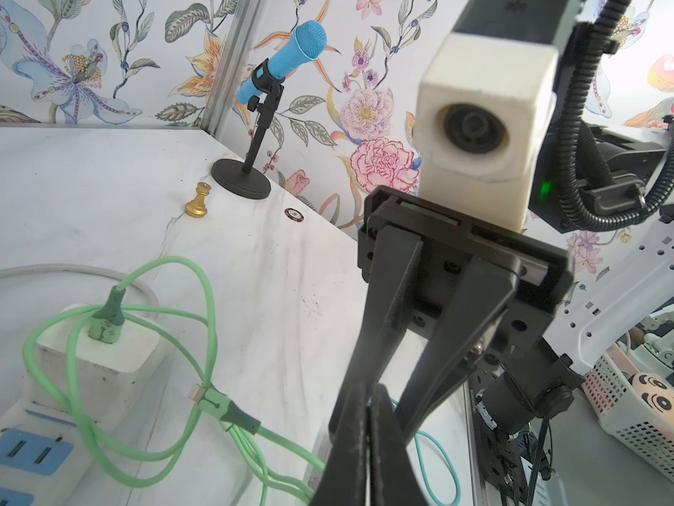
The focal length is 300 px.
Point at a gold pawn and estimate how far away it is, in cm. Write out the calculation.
Pixel: (194, 207)
Opposite edges: (191, 216), (209, 185)
Size in the image = sqrt((209 - 191)^2 + (216 - 185)^2) = 36 px
True size: about 5.0 cm
Distance from the camera = focal length * true size / size in the image = 300 * 5.0 / 36 = 41.7 cm
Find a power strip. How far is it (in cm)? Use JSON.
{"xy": [27, 463], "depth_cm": 16.0}
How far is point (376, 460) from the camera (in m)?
0.065
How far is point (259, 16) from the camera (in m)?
0.662
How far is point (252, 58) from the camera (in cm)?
69.3
